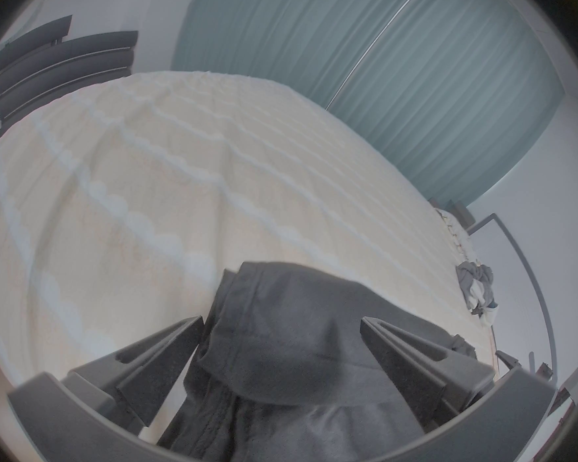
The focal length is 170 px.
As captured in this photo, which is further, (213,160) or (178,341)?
(213,160)

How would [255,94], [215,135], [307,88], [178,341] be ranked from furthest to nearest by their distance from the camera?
[307,88]
[255,94]
[215,135]
[178,341]

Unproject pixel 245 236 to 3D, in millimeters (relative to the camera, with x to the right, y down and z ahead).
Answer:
(-37, 4, 142)

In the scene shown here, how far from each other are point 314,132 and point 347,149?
144mm

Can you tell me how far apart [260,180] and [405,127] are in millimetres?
1563

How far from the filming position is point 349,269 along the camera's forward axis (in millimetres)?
186

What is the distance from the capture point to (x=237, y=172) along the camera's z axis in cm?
18.1

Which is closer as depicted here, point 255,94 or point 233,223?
point 233,223

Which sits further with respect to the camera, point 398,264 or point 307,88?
point 307,88

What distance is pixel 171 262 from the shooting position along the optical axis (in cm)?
9.7

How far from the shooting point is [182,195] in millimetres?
130

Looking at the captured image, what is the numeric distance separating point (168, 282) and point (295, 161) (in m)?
0.245

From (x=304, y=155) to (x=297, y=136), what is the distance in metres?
0.081

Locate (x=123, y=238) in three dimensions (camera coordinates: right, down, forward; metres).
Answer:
(-0.112, 0.004, 0.086)

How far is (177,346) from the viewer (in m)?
0.060

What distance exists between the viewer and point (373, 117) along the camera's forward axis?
45.30 inches

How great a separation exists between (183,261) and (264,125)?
1.006ft

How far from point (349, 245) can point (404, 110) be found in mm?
1526

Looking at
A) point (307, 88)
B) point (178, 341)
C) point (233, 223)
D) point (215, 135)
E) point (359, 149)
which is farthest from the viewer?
point (307, 88)

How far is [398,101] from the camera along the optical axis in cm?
100.4

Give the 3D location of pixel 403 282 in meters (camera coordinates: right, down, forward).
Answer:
(0.182, 0.080, 0.236)

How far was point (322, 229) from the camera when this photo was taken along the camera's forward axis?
0.199 metres

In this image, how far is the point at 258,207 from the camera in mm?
167
